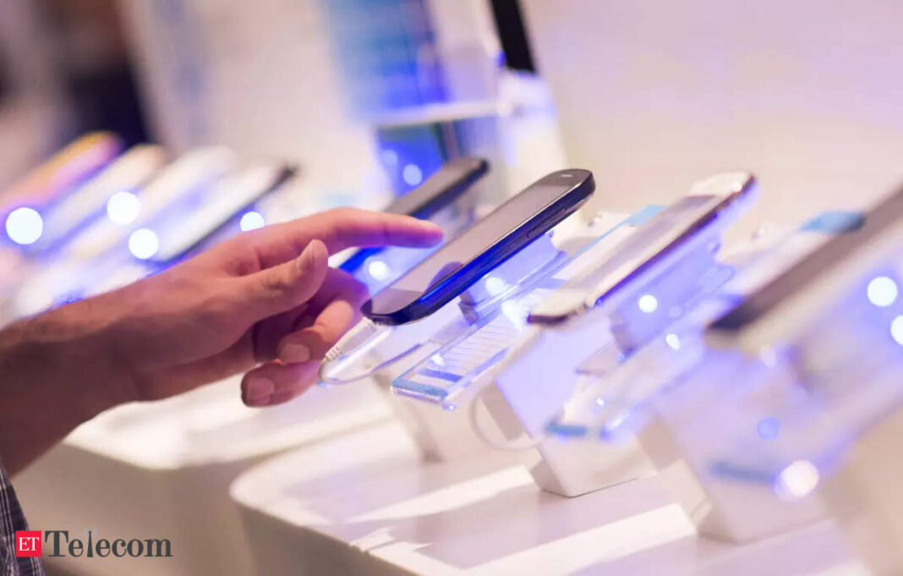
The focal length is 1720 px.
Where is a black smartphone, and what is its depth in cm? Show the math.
Pixel: (481, 249)
Opposite edges: (374, 320), (592, 172)
Span in the image = √((592 - 374)² + (320 - 172)²) = 263 px
True span ≈ 11.0 cm
Distance from the camera = focal length × true span / span in the image = 1720 × 11.0 / 263 = 71.9 cm
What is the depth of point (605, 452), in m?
0.743
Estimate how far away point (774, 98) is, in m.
0.864
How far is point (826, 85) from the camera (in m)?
0.834
